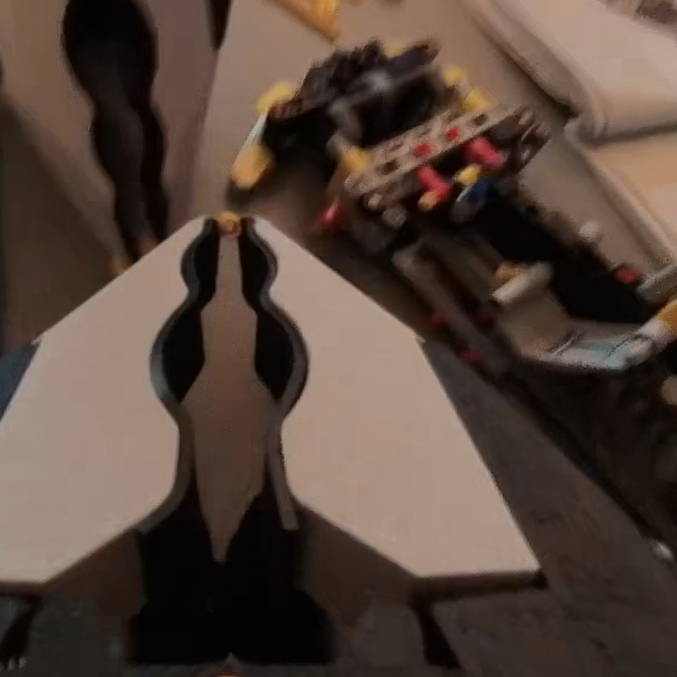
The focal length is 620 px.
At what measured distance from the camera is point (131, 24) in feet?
0.562

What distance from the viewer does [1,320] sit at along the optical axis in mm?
172

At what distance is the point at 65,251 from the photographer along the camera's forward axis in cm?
18.8

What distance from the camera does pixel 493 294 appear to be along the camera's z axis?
20.5 cm

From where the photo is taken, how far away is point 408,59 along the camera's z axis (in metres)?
0.243

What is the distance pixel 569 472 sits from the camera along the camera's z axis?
82mm

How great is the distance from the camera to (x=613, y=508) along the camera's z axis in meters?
0.079

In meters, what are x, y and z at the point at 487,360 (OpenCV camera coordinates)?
(0.044, 0.005, 0.212)

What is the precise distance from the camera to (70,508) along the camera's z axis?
0.068m

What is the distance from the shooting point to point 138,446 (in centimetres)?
7.7
